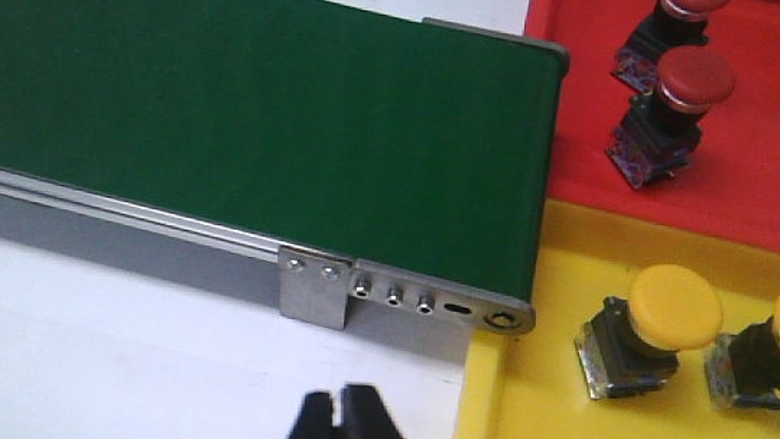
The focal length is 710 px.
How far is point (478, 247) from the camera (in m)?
0.306
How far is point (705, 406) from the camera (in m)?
0.345
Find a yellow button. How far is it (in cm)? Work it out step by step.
Location: (676, 311)
Opposite edges: (630, 307), (721, 307)
Apparent size = 721 − 630 = 91 px
Actual size ≈ 3.6 cm
Distance = focal length × actual size / apparent size = 710 × 3.6 / 91 = 28.1 cm
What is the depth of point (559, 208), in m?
0.369
